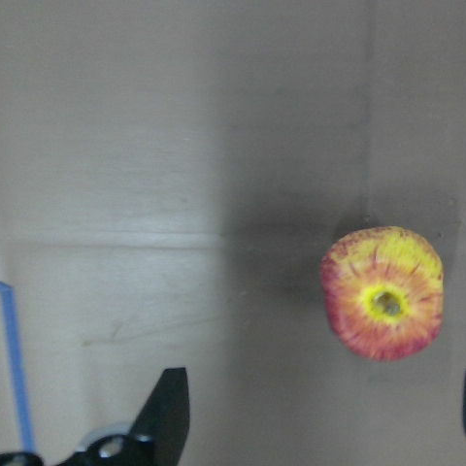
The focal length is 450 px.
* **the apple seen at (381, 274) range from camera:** 254 mm
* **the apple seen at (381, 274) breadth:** 68 mm
